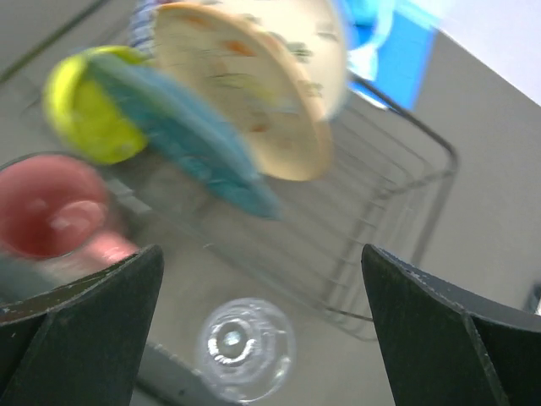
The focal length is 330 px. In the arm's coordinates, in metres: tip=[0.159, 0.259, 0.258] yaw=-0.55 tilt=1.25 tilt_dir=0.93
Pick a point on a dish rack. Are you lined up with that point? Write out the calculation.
Dish rack: at (382, 194)
Spot straight below the gripper: (209, 298)
Offset right in the image ≈ 0.235 m
Offset up in the image ≈ 0.149 m
Image right, in the arm's axes = (cos(yaw), sin(yaw)) = (cos(-0.55), sin(-0.55)) = (0.853, -0.523)
Image up, in the arm's axes = (-sin(yaw), cos(yaw)) = (0.523, 0.853)
Move = offset right × image right + offset up × image up = 0.235 × (0.853, -0.523) + 0.149 × (0.523, 0.853) = (0.278, 0.004) m
New position = tip + move = (0.159, 0.259) + (0.278, 0.004) = (0.437, 0.263) m
Distance to move = √(0.278² + 0.004²) = 0.278 m
Lined up (within 0.02 m)? 0.278 ≥ 0.02, so no
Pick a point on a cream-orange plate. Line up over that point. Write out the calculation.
Cream-orange plate: at (209, 48)
Spot straight below the gripper: (209, 298)
Offset right in the image ≈ -0.029 m
Offset up in the image ≈ 0.198 m
Image right, in the arm's axes = (cos(yaw), sin(yaw)) = (cos(-0.55), sin(-0.55)) = (0.853, -0.523)
Image up, in the arm's axes = (-sin(yaw), cos(yaw)) = (0.523, 0.853)
Move = offset right × image right + offset up × image up = -0.029 × (0.853, -0.523) + 0.198 × (0.523, 0.853) = (0.079, 0.184) m
New position = tip + move = (0.159, 0.259) + (0.079, 0.184) = (0.238, 0.443) m
Distance to move = √(0.079² + 0.184²) = 0.200 m
Lined up before moving (within 0.02 m)? 0.200 ≥ 0.02, so no
